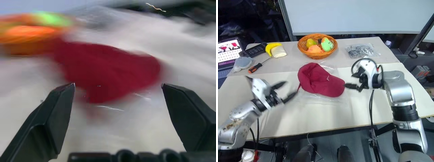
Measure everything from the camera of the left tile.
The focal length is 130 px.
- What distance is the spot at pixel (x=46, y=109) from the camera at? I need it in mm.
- 65 mm
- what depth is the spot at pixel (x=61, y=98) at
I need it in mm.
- 74 mm
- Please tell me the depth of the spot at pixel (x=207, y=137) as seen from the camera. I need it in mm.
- 61 mm
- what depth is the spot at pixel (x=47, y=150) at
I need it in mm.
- 65 mm
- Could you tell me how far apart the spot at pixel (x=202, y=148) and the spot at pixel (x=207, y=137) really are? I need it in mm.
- 7 mm
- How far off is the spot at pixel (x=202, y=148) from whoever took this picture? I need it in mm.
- 64 mm
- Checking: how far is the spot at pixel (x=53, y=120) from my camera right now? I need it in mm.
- 64 mm
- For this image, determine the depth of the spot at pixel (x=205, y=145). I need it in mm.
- 63 mm
